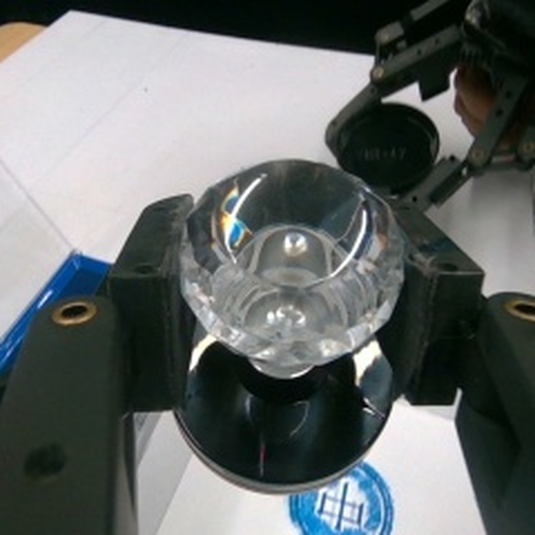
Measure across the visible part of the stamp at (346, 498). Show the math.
Actual size ~ 4.5 cm
Endpoints: (288, 498), (391, 498)
Apparent size = 391 - 288 = 103 px
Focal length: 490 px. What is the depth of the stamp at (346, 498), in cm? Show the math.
Distance = focal length * actual size / apparent size = 490 * 4.5 / 103 = 21.4 cm
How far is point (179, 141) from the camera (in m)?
0.39
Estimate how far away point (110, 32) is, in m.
0.52
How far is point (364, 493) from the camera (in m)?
0.21
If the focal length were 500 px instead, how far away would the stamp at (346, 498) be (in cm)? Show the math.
Distance = focal length * actual size / apparent size = 500 * 4.5 / 103 = 21.8 cm
